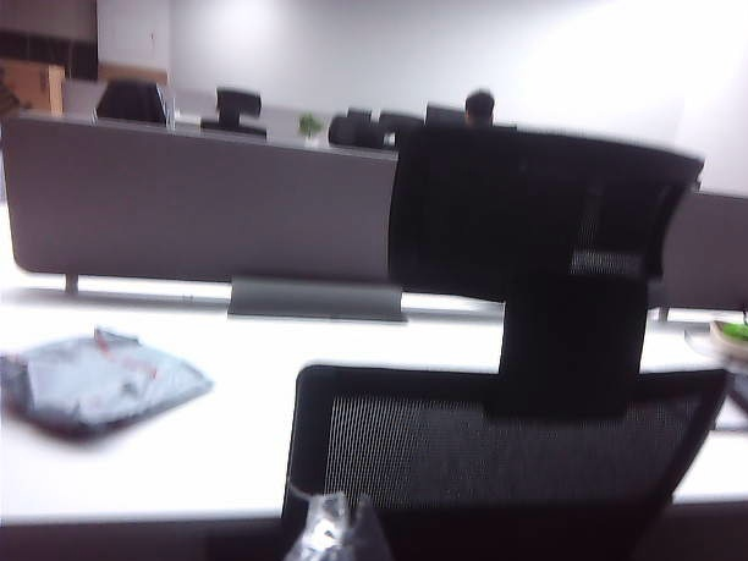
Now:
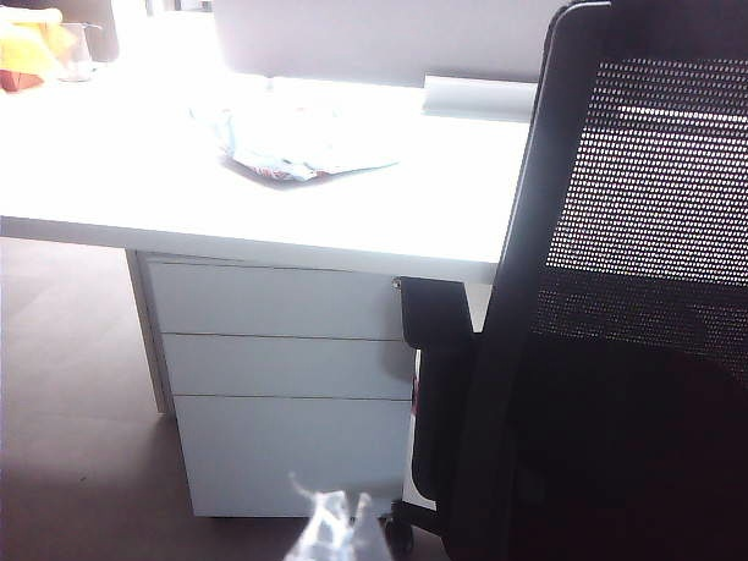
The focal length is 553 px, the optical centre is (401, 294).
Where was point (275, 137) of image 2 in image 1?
[73, 385]
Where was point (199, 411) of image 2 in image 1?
out of view
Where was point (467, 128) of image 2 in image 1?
[271, 331]
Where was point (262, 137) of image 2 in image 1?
[59, 387]
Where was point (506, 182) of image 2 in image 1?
hidden
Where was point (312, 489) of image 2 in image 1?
out of view
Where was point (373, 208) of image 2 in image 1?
[172, 458]
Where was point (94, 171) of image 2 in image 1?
out of view
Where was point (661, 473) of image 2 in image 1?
out of view
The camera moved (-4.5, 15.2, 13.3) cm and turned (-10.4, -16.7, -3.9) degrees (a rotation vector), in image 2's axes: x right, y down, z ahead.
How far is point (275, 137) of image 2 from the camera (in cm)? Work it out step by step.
Match in image 1: (73, 385)
Lens distortion: small
With the camera's turn undone = (73, 385) rotated by (10.4, 16.7, 3.9) degrees = (264, 264)
Parallax in y = 264 - 137 = 127 px
Pixels from centre = 264 - 294 = -30 px
Depth = (focal length * move down - pixels from centre * move ahead) / parallax = (553 * 15.2 - (-30) * 13.3) / 127 = (8405.6 - (-399)) / 127 = 8804.6 / 127 = 69.3 cm
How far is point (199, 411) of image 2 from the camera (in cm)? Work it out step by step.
Match in image 1: out of view, so can't triangulate
Depth by eye ~ 99.5 cm
